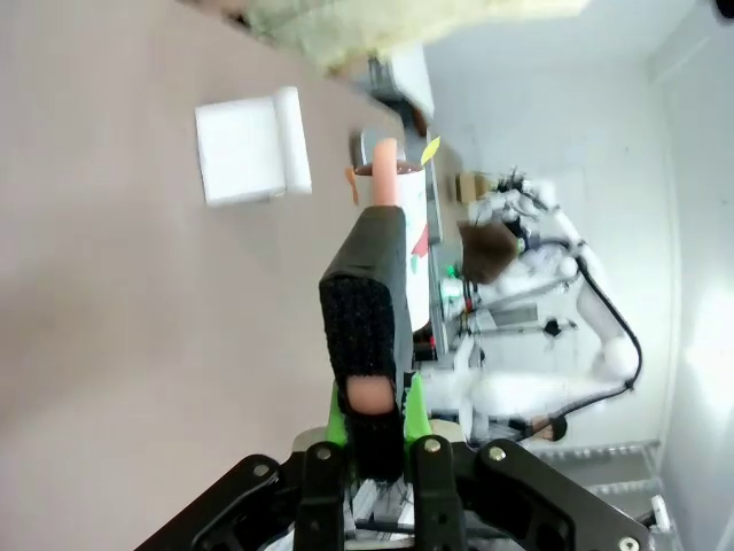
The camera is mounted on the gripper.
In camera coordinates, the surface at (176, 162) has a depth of thirty-six centimetres.
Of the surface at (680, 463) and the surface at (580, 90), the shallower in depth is the surface at (680, 463).
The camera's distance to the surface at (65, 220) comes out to twenty-five centimetres.
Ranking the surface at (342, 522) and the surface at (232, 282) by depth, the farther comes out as the surface at (232, 282).
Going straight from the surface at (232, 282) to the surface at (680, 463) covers four hundred seventeen centimetres.
